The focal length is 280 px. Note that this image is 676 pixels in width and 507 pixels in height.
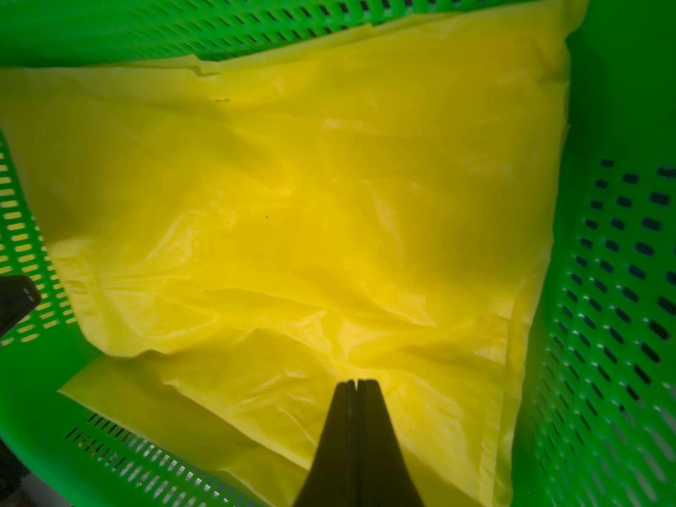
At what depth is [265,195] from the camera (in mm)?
145

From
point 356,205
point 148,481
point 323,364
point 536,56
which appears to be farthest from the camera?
point 148,481

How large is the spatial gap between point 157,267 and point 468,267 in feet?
0.57

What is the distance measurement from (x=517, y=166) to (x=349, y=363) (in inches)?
4.41

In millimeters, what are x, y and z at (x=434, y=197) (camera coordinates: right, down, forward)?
(39, -21, 113)

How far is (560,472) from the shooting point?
0.14 metres

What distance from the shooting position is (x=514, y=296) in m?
0.12

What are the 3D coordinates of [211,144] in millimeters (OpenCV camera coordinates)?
(-65, -53, 147)

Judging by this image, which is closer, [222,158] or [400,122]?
[400,122]

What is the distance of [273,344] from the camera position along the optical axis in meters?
0.17

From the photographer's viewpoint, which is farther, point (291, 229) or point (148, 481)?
point (148, 481)

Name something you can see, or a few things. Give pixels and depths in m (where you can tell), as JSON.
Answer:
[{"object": "raincoat", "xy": [291, 197], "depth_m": 0.141}, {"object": "basket", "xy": [641, 110]}]

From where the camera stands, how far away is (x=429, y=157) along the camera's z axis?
0.11m

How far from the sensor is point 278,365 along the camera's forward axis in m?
0.17

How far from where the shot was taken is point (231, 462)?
175 millimetres

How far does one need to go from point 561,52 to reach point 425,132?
0.05 m

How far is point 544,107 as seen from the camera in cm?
9.3

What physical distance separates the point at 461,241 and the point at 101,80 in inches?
8.00
